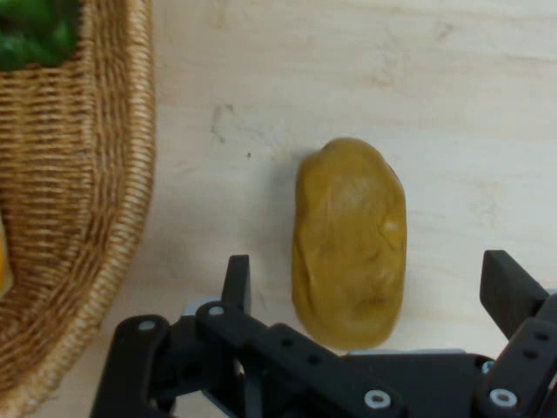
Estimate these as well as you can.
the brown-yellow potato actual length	92 mm
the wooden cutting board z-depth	283 mm
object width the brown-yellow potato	48 mm
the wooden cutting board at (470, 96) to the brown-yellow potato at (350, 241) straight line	121 mm
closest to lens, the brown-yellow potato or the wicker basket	the brown-yellow potato
